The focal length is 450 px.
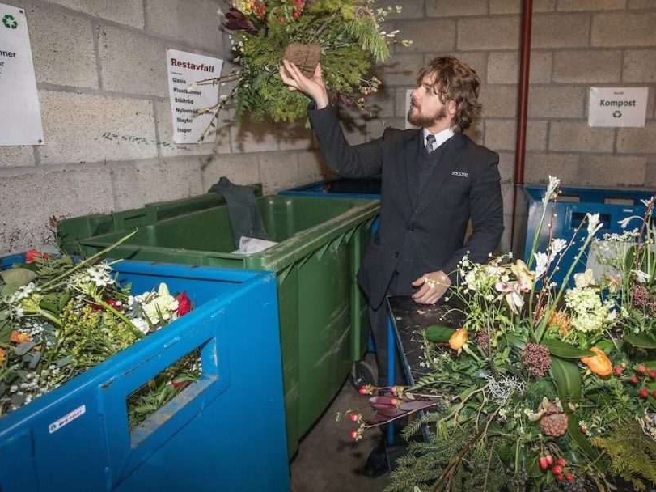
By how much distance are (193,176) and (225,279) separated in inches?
53.8

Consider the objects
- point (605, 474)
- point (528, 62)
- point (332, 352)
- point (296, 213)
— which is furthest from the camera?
point (528, 62)

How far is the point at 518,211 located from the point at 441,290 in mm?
2438

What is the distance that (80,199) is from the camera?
1889 mm

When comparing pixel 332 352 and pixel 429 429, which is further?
pixel 332 352

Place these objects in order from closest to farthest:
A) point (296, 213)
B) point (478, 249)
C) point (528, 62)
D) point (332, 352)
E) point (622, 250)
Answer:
point (622, 250), point (478, 249), point (332, 352), point (296, 213), point (528, 62)

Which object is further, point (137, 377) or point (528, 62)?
point (528, 62)

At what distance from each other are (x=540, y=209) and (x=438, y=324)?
1820mm

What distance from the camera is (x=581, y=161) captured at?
3.61m

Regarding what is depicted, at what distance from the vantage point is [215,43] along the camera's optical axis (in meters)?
2.59

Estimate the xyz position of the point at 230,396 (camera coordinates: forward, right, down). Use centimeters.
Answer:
(112, -23, 37)

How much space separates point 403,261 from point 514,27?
2.61 metres

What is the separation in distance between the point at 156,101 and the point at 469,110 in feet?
4.84

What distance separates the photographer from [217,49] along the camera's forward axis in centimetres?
261

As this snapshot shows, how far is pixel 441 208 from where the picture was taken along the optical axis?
2.04m

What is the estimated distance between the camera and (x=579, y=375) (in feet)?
2.73

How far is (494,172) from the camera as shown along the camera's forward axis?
79.3 inches

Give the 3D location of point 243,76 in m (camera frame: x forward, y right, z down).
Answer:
(1.95, -0.35, -0.72)

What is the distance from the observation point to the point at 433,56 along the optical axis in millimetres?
3761

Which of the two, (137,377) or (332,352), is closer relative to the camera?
(137,377)

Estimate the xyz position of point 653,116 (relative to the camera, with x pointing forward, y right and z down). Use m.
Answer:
(3.37, 2.58, -1.02)

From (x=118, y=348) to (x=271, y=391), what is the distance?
0.43 meters

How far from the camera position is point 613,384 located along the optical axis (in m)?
0.84
